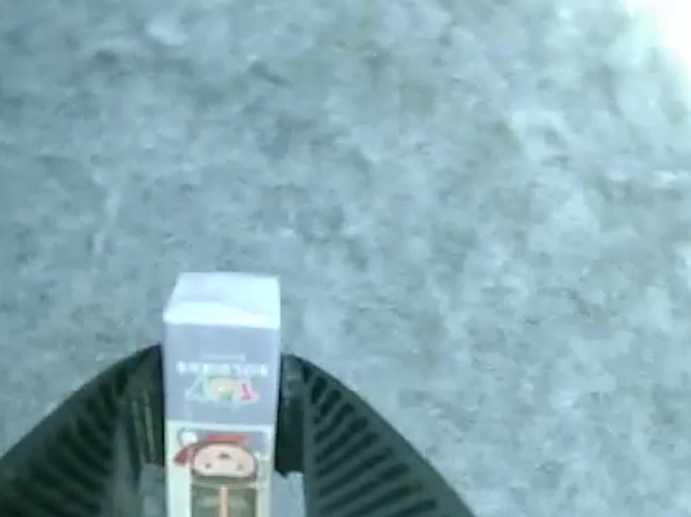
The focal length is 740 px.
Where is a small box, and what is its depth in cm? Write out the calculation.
Location: (220, 348)
Endpoints: (166, 449), (273, 449)
Apparent span = 273 − 166 = 107 px
Real span ≈ 1.7 cm
Depth = focal length × real span / apparent span = 740 × 1.7 / 107 = 11.8 cm
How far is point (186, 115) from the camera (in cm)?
14.4
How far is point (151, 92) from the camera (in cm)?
14.3
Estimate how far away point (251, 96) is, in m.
0.14
